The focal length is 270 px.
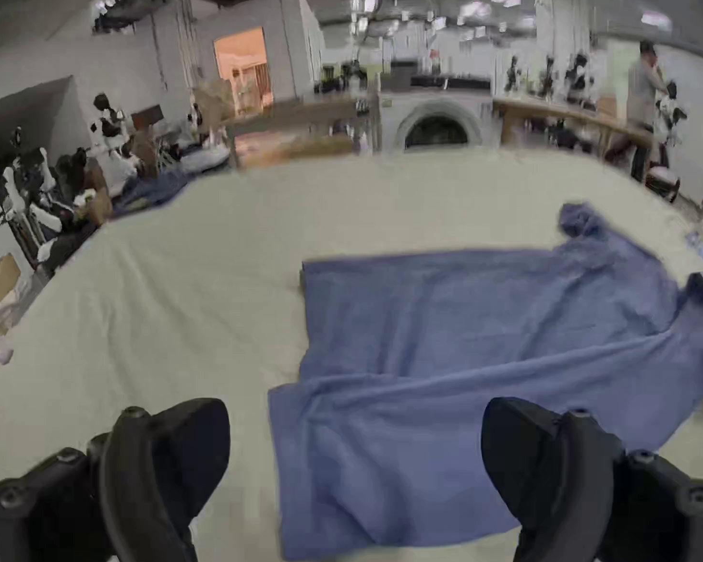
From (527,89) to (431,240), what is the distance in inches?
265.54

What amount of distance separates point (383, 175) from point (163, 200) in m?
0.665

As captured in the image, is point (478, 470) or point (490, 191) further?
point (490, 191)

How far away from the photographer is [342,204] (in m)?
0.549

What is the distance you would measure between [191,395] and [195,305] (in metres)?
0.143

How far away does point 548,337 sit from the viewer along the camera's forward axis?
0.800 feet

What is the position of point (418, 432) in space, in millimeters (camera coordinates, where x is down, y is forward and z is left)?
(123, 196, -54)

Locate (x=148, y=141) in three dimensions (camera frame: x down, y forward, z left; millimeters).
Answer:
(-2040, 2965, 3009)

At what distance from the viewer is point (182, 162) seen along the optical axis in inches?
118.95

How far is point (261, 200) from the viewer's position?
2.010ft

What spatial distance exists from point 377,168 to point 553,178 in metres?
0.518

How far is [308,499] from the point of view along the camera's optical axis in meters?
0.164

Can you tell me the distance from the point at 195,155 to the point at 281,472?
3.906 meters

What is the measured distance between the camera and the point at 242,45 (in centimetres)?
394.7

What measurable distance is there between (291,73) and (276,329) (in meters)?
6.122

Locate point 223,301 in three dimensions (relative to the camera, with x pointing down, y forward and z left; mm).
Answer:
(29, 350, 176)

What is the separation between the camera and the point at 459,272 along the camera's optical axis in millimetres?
332

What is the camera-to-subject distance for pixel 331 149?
1.479m

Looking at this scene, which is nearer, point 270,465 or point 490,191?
point 270,465

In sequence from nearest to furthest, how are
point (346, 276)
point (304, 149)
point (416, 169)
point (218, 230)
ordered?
1. point (346, 276)
2. point (218, 230)
3. point (416, 169)
4. point (304, 149)

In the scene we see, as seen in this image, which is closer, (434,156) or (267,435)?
(267,435)

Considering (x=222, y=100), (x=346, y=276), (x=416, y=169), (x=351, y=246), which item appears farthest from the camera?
(x=222, y=100)

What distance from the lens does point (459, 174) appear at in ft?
2.095
